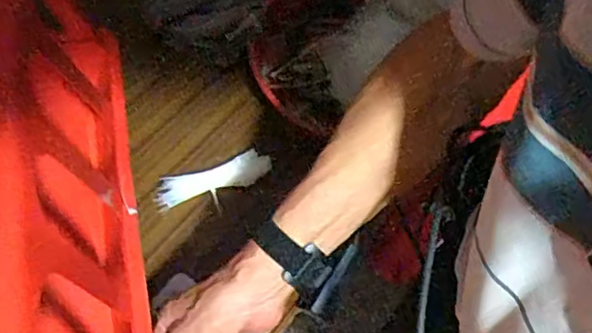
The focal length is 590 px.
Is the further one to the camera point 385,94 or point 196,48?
point 196,48

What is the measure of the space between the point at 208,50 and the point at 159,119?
0.115m

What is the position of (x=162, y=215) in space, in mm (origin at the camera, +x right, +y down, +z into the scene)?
(-146, 53, 646)

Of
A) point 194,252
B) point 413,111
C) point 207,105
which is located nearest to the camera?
point 413,111

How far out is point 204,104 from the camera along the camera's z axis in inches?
28.36

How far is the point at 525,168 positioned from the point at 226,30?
536 mm

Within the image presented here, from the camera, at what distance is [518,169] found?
0.293 metres

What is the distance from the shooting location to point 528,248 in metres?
0.300

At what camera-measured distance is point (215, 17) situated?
754 mm

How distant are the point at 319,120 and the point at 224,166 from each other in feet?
0.403

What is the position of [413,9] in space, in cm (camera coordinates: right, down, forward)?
(13.9, -18.6, 69.7)

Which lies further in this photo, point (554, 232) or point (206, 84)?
point (206, 84)

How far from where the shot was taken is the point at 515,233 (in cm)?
30.6

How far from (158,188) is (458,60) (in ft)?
1.229

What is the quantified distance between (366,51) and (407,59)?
29.5 centimetres

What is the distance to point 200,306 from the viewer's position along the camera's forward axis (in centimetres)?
45.5

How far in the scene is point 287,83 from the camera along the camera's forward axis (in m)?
0.706

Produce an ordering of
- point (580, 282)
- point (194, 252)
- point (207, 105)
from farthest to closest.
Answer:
point (207, 105)
point (194, 252)
point (580, 282)

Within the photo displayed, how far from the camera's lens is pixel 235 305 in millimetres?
447

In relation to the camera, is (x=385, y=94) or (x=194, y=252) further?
(x=194, y=252)

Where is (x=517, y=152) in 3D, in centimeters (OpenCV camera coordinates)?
(11.1, -0.7, 29.4)

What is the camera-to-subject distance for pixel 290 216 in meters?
0.444

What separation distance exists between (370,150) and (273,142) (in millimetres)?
276
